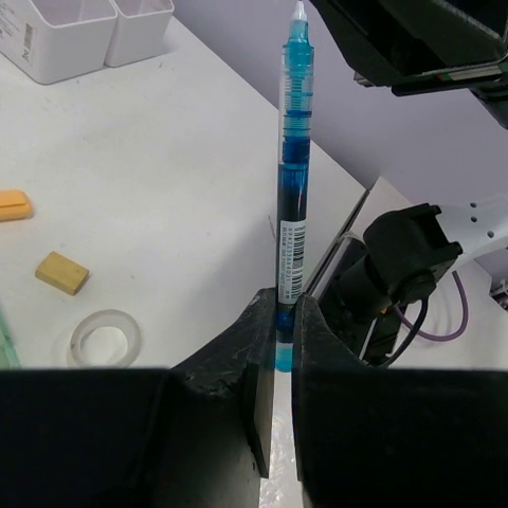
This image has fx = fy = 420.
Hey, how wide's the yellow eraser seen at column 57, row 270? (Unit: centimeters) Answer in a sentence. For the yellow eraser seen at column 57, row 270, the width is 2.4 cm.
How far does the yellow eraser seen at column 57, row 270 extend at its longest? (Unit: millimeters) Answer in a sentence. In real life, the yellow eraser seen at column 57, row 270 is about 34 mm long.
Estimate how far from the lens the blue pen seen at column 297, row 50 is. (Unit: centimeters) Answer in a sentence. The depth of the blue pen seen at column 297, row 50 is 11.0 cm.
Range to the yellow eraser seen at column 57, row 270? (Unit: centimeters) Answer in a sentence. In camera coordinates, the yellow eraser seen at column 57, row 270 has a depth of 32.5 cm.
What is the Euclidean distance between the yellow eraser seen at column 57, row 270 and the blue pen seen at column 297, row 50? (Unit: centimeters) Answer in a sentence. In the real scene, the yellow eraser seen at column 57, row 270 and the blue pen seen at column 297, row 50 are separated by 29.6 cm, point to point.
